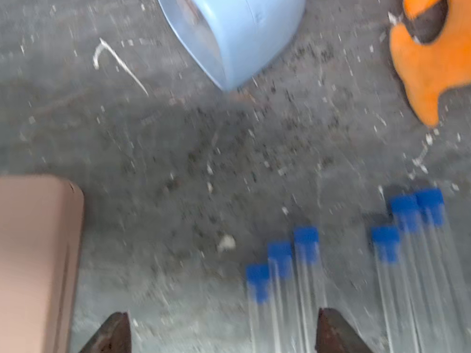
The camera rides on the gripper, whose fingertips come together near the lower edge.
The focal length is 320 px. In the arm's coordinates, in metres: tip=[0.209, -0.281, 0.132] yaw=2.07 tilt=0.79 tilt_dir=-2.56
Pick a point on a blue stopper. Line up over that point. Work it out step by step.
Blue stopper: pixel (257, 271)
Going straight down, the gripper lands at: (237, 295)
Error right in the picture ~ 0.014 m
Error up in the picture ~ 0.015 m
Picture right, in the arm's axes = (cos(yaw), sin(yaw)) = (cos(2.07), sin(2.07)) = (-0.479, 0.878)
Picture up, in the arm's axes = (-sin(yaw), cos(yaw)) = (-0.878, -0.479)
Move = error right * picture right + error up * picture up = 0.014 * (-0.479, 0.878) + 0.015 * (-0.878, -0.479) = (-0.020, 0.005) m
Goal = tip + move = (0.209, -0.281) + (-0.020, 0.005) = (0.189, -0.276) m
Distance to move = sqrt((-0.020)**2 + 0.005**2) = 0.021 m
Already lined up (within 0.02 m)? 0.021 >= 0.02, so no
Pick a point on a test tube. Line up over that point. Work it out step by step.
Test tube: pixel (459, 314)
Going straight down, the gripper lands at: (237, 295)
Error right in the picture ~ 0.135 m
Error up in the picture ~ -0.010 m
Picture right, in the arm's axes = (cos(yaw), sin(yaw)) = (cos(2.07), sin(2.07)) = (-0.479, 0.878)
Picture up, in the arm's axes = (-sin(yaw), cos(yaw)) = (-0.878, -0.479)
Move = error right * picture right + error up * picture up = 0.135 * (-0.479, 0.878) + (-0.010) * (-0.878, -0.479) = (-0.056, 0.123) m
Goal = tip + move = (0.209, -0.281) + (-0.056, 0.123) = (0.153, -0.158) m
Distance to move = sqrt((-0.056)**2 + 0.123**2) = 0.135 m
Already lined up (within 0.02 m)? 0.135 >= 0.02, so no
